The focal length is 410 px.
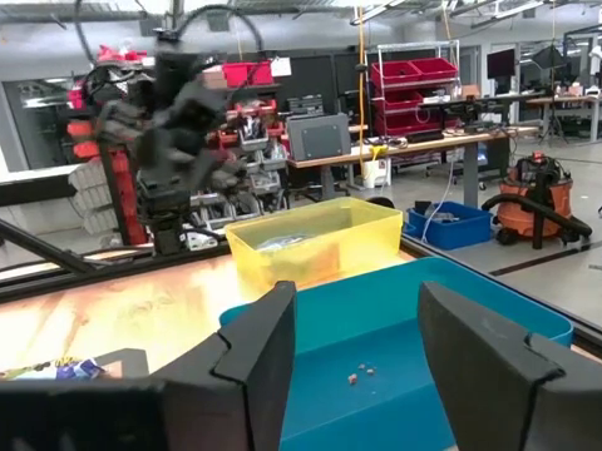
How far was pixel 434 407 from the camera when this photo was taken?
0.277m

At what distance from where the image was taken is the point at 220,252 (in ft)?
2.506

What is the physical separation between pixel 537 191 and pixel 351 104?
1.750m

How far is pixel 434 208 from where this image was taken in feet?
9.954

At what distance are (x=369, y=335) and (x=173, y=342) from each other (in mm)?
228

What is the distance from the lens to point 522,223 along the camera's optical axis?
2.693 metres

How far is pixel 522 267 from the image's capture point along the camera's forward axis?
240.7 cm

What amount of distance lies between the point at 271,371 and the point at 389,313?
15.85 inches

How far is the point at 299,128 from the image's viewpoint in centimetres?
224.0

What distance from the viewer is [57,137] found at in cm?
457.4

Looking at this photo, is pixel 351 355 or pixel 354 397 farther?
pixel 351 355

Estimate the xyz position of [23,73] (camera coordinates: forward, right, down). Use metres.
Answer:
(4.407, -2.939, -1.616)

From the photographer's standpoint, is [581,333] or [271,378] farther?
[581,333]

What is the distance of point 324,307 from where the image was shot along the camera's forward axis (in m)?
0.433

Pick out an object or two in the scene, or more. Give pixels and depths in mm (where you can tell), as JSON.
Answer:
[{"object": "yellow tray", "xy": [311, 238]}, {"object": "blue tray", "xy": [395, 356], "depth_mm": 400}]

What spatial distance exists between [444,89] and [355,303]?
3416 millimetres

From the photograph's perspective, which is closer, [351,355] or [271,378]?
[271,378]

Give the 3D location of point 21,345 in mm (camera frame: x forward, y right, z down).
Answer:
(519, -349, 150)
